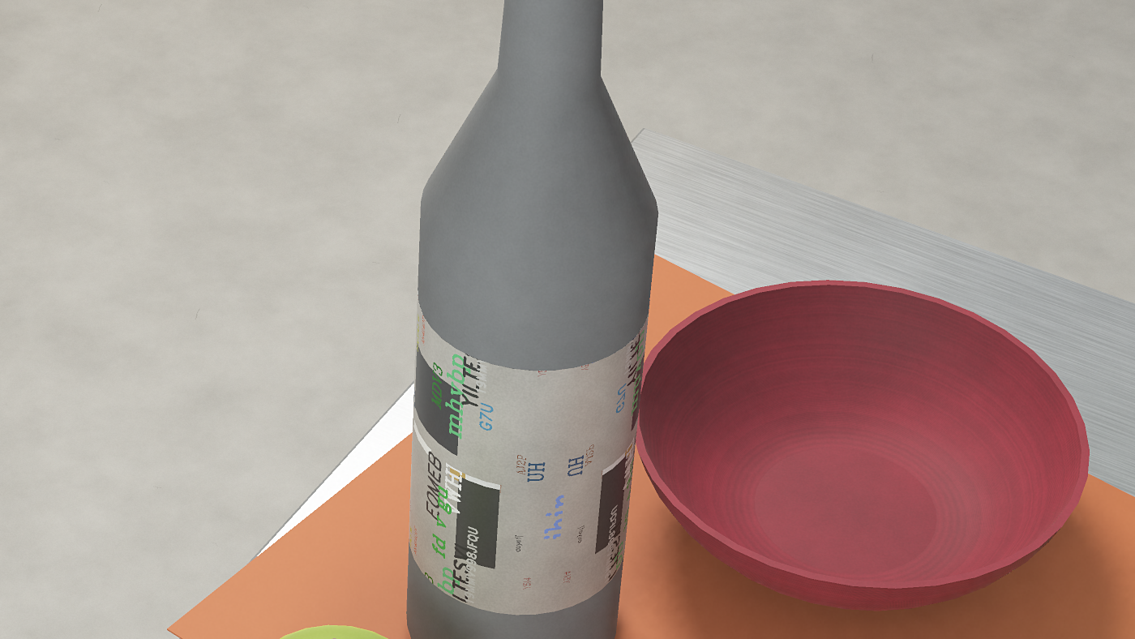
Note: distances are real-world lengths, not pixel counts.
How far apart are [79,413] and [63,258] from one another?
17.6 cm

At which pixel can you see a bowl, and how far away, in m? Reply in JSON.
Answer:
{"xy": [859, 443], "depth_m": 1.118}

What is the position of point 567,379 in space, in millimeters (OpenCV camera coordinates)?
(0, 19, 921)

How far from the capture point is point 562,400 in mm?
926

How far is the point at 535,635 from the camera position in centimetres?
99.4

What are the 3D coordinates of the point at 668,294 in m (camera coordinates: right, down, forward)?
(0.041, -0.010, 1.188)

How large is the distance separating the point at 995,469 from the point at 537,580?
21.3 centimetres

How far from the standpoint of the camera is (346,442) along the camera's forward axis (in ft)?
6.634

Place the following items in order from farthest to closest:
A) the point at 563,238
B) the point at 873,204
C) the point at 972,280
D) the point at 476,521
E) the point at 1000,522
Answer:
the point at 873,204
the point at 972,280
the point at 1000,522
the point at 476,521
the point at 563,238

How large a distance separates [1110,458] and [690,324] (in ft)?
0.574

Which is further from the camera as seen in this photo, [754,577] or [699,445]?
[699,445]

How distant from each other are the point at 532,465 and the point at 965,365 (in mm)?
243

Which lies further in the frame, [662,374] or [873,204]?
[873,204]

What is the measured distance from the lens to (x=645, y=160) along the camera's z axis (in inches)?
49.59

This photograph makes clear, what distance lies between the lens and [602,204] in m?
0.893

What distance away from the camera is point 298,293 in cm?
214.4

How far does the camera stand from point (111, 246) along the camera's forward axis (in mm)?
2173

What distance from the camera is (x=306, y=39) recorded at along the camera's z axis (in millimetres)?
2400
